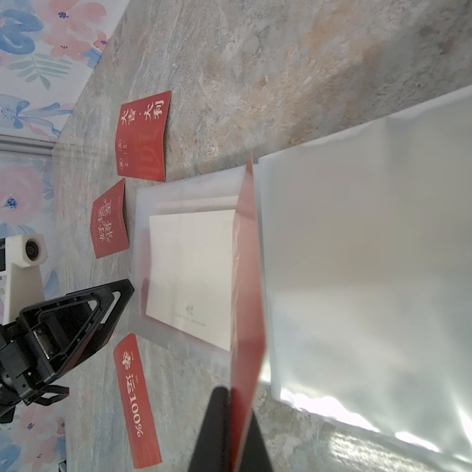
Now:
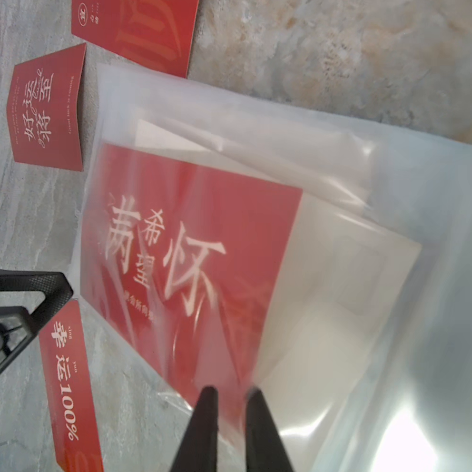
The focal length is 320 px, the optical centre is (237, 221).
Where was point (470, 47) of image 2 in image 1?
[245, 133]
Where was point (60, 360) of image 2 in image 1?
[128, 379]
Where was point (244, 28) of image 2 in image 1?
[181, 149]
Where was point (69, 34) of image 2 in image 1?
[116, 176]
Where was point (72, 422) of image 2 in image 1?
[138, 422]
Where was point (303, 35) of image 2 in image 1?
[200, 145]
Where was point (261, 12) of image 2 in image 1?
[186, 140]
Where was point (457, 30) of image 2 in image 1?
[241, 128]
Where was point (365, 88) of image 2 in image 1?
[222, 159]
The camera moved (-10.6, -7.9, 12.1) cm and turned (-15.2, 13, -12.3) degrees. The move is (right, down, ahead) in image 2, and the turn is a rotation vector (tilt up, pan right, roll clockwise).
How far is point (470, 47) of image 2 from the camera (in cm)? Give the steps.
Match in image 1: (245, 133)
Lens distortion: small, but non-square pixels can throw off triangulation
Depth ≈ 10.8 cm
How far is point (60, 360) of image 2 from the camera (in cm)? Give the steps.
Match in image 1: (128, 379)
Lens distortion: small, but non-square pixels can throw off triangulation
Depth ≈ 28.9 cm
